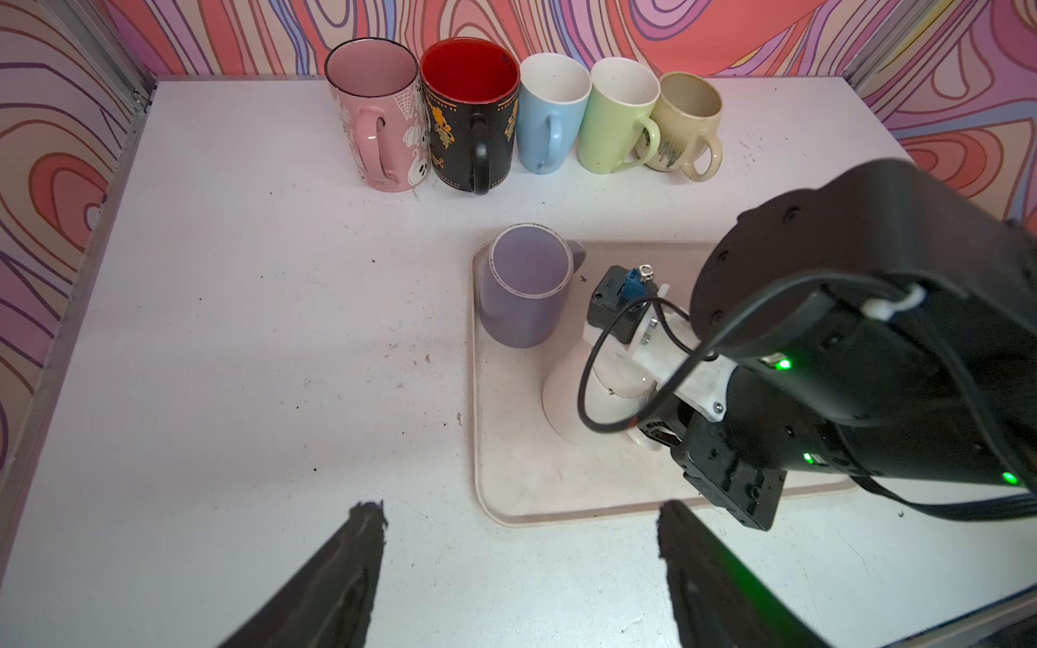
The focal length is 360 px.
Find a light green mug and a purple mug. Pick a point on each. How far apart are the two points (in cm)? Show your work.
Light green mug: at (606, 136), depth ≈ 43.4 cm
Purple mug: at (531, 262), depth ≈ 31.3 cm
Difference in the image plane ≈ 18.4 cm
Depth difference = 43.4 - 31.3 = 12.1 cm
Distance = sqrt(difference in the image plane^2 + depth difference^2) = sqrt(18.4^2 + 12.1^2) = 22.0 cm
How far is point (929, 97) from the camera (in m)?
0.616
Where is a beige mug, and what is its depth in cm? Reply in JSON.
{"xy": [682, 127], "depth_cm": 43.4}
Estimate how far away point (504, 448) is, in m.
0.328
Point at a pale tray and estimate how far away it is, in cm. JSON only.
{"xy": [545, 480], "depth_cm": 32.1}
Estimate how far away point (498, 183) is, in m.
0.459
